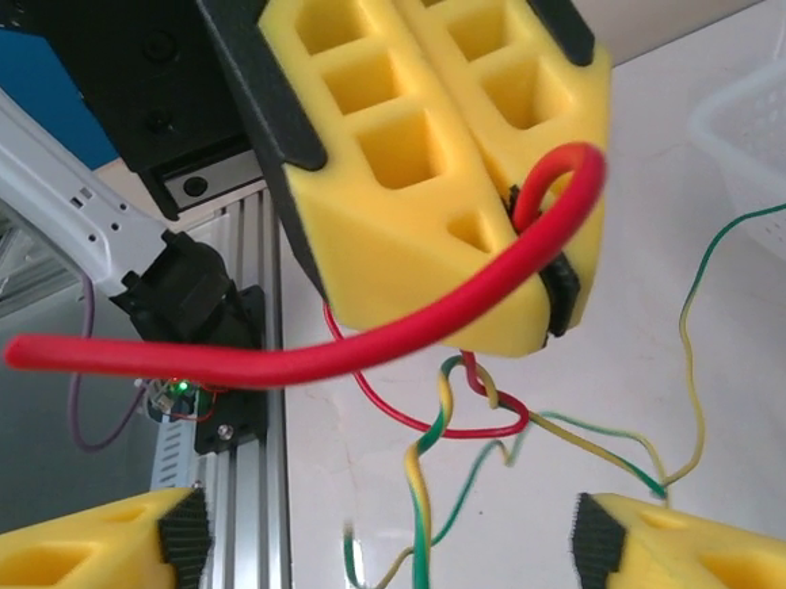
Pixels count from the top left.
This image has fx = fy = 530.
In the wrist camera image, what side-to-side and up-down translation aligns the tool tip with the white basket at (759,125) (cm)? Round it. Right: 26 centimeters; up: 3 centimeters.
Robot self-check: advance 49 centimeters in gripper direction; still short of the white basket? Return a boolean. False
